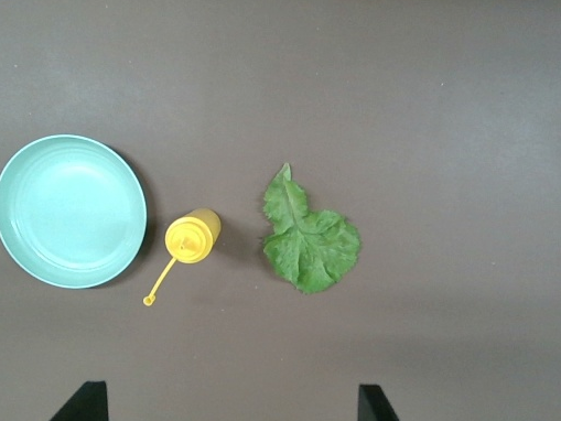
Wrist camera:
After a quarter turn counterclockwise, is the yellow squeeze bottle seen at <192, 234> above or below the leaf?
Below.
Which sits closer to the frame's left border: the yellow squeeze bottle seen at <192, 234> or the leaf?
The yellow squeeze bottle.
